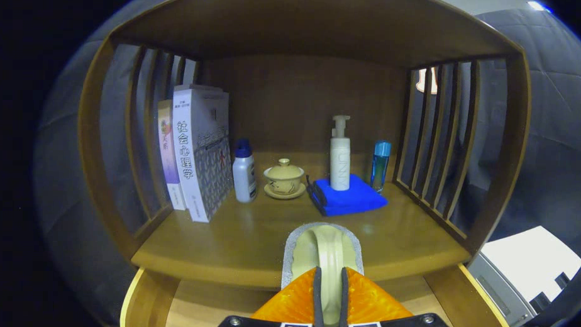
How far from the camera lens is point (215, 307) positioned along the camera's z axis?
0.829ft

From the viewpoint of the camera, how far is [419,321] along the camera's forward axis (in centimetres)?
4.4

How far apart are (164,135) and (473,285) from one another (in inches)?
22.76

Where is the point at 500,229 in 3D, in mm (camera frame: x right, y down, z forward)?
(905, 311, 490)

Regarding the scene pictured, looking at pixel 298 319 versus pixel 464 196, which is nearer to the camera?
pixel 298 319

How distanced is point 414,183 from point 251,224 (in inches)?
14.75

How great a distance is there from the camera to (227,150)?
449 mm

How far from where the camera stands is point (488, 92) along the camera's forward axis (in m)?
0.599

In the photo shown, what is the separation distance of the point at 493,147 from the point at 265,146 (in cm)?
102.5

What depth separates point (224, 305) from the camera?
25.9 centimetres

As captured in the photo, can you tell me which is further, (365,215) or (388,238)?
(365,215)

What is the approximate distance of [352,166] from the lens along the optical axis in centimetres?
51.8

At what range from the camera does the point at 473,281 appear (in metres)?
0.159

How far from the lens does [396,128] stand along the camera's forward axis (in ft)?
1.584

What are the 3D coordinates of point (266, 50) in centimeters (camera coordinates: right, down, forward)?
(-6.9, -29.7, 40.5)

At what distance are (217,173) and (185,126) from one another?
0.143 meters

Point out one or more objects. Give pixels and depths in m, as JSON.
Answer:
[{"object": "pump bottle", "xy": [340, 156], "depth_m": 0.420}, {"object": "white bottle", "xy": [243, 173], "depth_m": 0.382}, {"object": "wooden countertop", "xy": [224, 244], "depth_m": 0.276}, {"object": "saucer", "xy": [293, 195], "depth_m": 0.412}, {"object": "blue bottle", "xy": [380, 166], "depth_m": 0.414}, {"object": "drawer", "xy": [199, 317], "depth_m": 0.224}]
